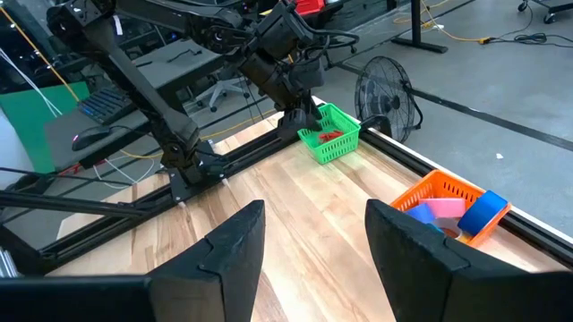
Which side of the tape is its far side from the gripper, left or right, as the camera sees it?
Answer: right
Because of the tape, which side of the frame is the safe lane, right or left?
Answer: left
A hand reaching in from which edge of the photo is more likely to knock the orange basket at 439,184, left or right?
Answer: right
